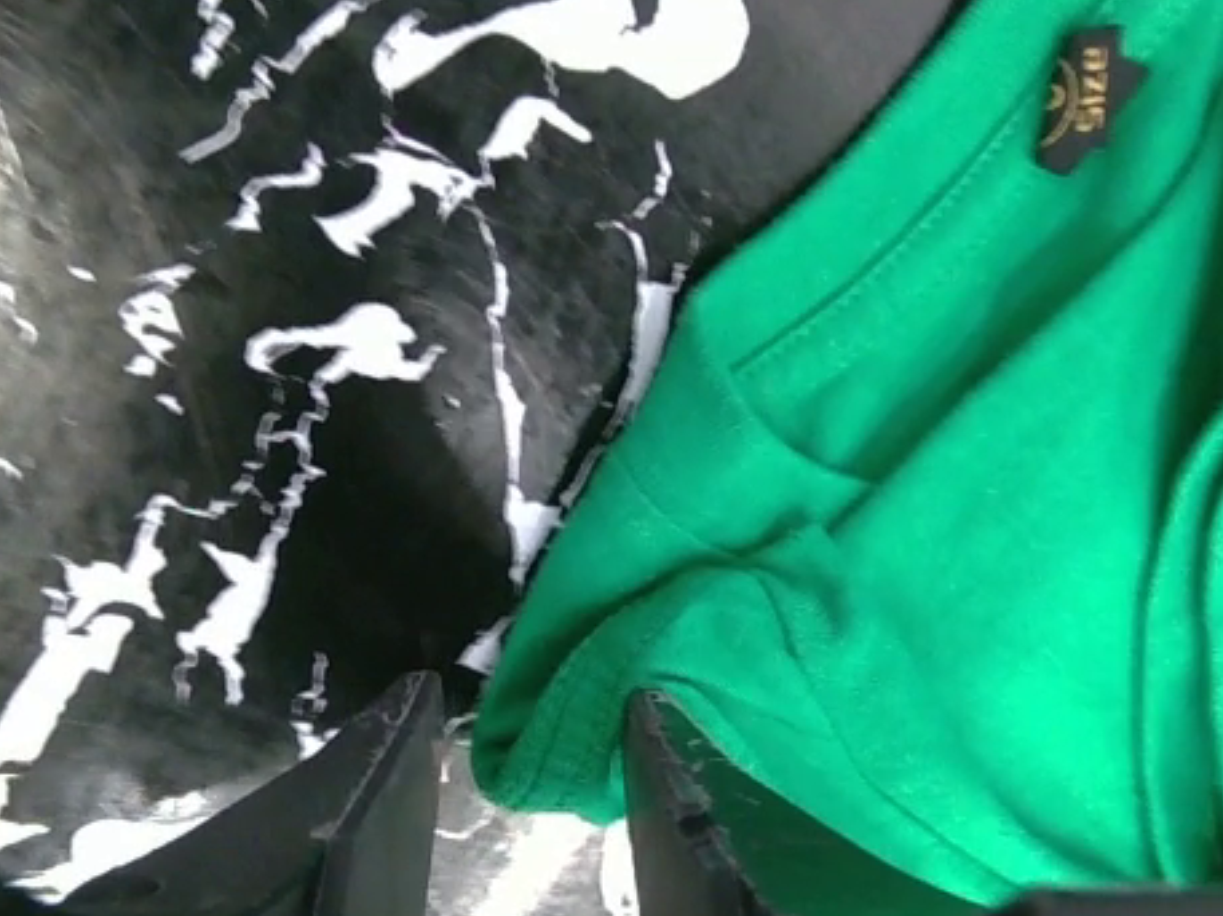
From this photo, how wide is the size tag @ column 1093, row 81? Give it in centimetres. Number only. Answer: 1.0
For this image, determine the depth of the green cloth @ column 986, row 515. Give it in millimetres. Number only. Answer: 163
